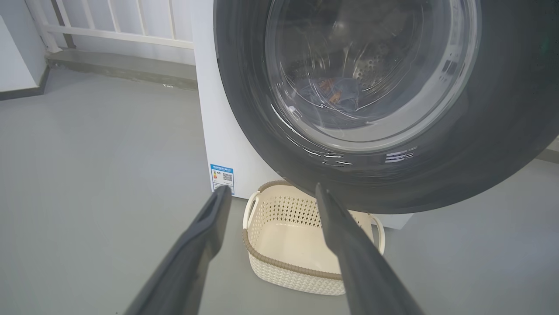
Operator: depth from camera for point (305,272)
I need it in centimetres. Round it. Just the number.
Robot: 35
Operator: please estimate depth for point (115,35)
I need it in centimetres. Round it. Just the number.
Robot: 108
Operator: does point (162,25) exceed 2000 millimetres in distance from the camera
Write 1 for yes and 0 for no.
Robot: 0
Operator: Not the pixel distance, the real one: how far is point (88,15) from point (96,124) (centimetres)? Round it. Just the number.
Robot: 68
